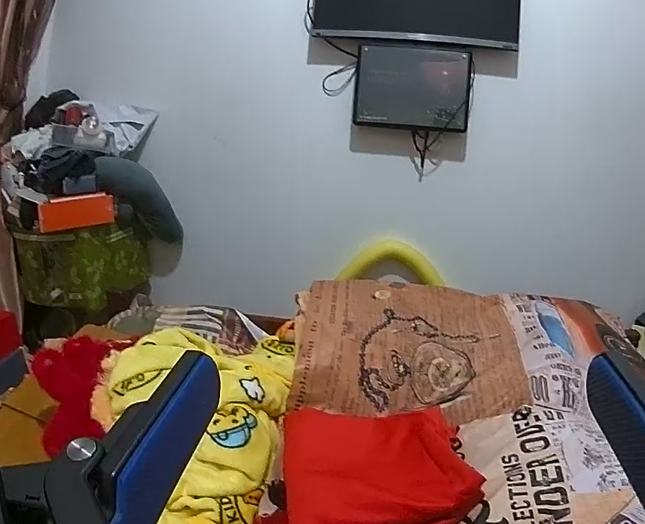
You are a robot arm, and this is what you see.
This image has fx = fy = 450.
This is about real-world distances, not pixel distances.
The segment joining pixel x=413, y=267 and pixel x=90, y=67 has a length of 164 centimeters.
Seen from the camera, pixel x=185, y=76 lies at a depth of 158 centimeters.
Pixel x=298, y=320 and pixel x=93, y=375 are 36 centimeters apart.
The depth gap between pixel x=93, y=375 and the farther pixel x=90, y=67 is 107 centimeters.
The distance from the camera to pixel x=561, y=212 comes out to 145 centimeters.
The actual distance between pixel x=423, y=131 and pixel x=185, y=76 is close to 96 centimeters.
